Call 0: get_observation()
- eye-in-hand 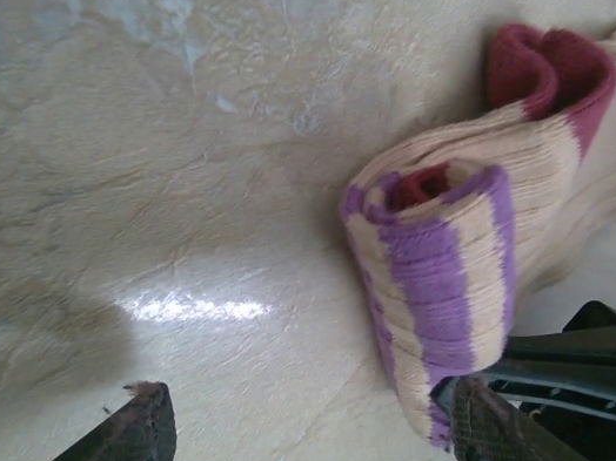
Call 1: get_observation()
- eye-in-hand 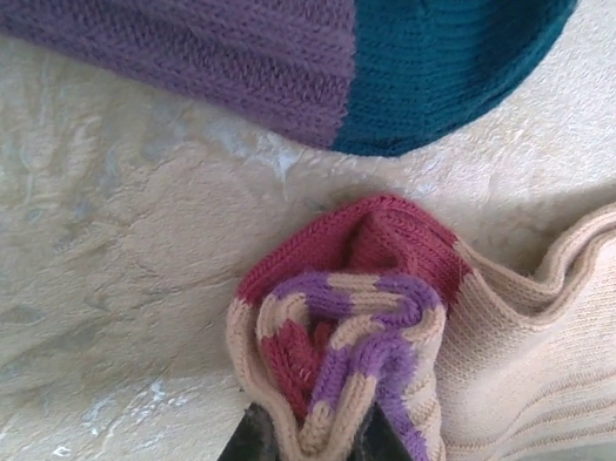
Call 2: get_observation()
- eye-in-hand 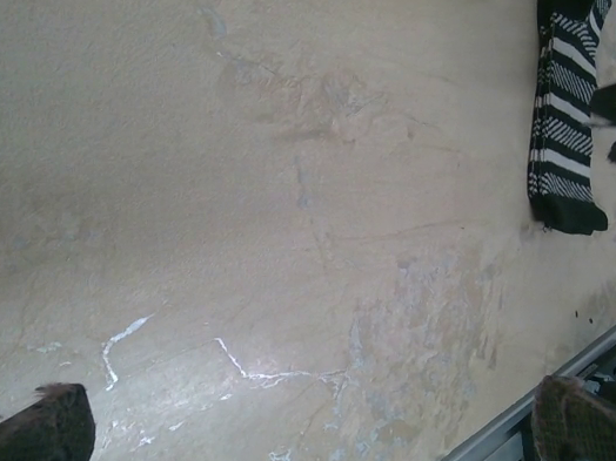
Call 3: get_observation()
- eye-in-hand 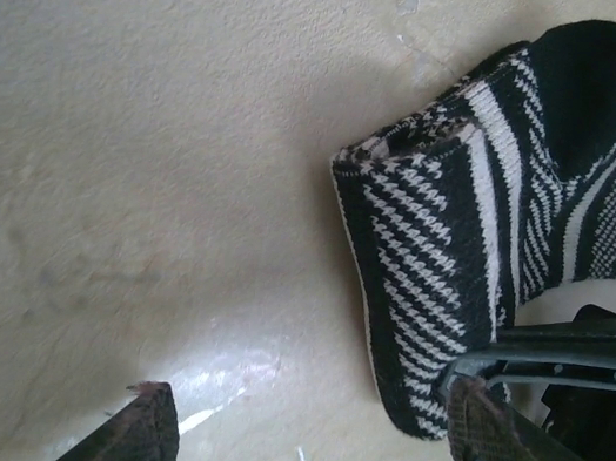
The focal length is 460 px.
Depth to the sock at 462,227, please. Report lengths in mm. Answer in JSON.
{"answer_mm": 112}
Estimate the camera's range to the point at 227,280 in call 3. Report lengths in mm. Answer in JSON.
{"answer_mm": 114}
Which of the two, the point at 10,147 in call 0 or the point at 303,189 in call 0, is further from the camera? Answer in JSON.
{"answer": "point at 303,189 in call 0"}
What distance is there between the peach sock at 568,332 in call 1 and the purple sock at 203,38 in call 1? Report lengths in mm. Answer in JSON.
{"answer_mm": 120}
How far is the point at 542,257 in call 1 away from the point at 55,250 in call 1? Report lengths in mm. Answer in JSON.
{"answer_mm": 124}
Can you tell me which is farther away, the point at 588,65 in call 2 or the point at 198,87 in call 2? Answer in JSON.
{"answer": "point at 588,65 in call 2"}
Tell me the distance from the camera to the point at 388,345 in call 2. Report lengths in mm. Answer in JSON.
{"answer_mm": 260}
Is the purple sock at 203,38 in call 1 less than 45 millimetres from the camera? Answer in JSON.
{"answer": false}
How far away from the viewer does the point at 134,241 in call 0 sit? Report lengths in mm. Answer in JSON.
{"answer_mm": 97}
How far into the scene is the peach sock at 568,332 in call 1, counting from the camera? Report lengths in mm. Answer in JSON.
{"answer_mm": 127}
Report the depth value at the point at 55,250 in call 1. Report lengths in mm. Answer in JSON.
{"answer_mm": 85}
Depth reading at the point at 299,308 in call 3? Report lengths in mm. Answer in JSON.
{"answer_mm": 127}
